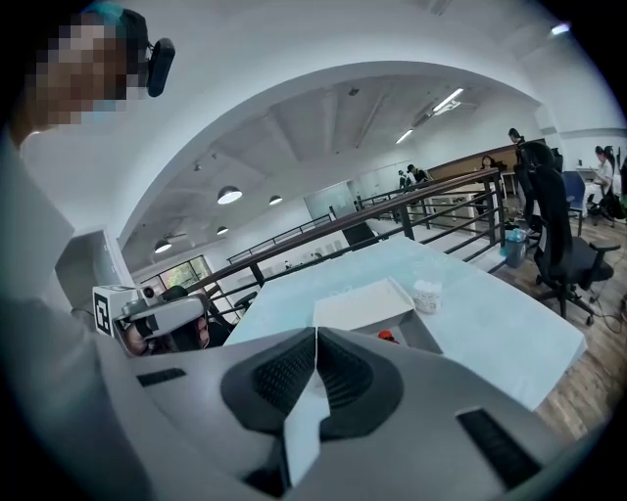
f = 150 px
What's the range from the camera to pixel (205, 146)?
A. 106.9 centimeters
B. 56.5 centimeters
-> A.
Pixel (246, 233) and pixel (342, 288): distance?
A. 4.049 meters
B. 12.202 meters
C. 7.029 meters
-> C.
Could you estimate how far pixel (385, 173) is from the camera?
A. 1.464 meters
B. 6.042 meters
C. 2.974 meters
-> B.
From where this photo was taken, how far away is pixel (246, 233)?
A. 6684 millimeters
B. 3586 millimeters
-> A.
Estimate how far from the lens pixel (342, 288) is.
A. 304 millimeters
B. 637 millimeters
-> B.
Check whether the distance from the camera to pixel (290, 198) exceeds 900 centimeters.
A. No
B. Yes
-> A.
